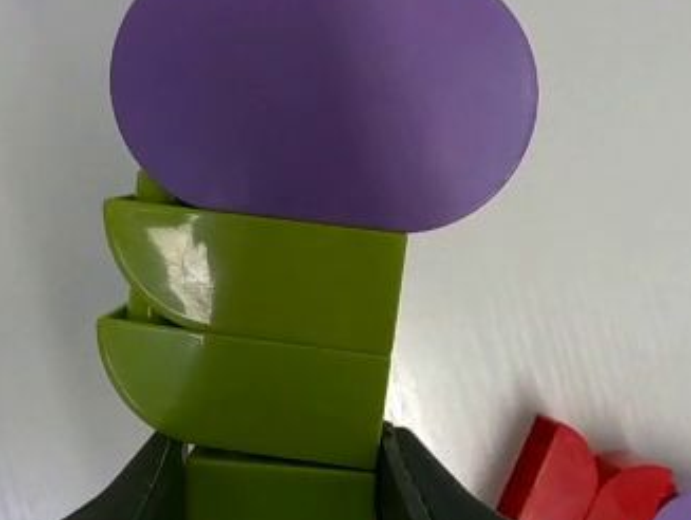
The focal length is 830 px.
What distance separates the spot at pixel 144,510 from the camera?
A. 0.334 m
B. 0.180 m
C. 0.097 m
C.
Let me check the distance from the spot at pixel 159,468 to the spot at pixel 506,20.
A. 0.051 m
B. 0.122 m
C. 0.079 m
C.
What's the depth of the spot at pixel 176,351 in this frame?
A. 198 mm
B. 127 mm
B.
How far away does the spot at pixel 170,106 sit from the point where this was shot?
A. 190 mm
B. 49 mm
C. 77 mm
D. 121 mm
D.
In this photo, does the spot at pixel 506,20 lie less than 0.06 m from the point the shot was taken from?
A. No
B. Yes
A.
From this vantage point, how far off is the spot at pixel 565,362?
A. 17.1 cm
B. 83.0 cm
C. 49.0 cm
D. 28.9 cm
D.
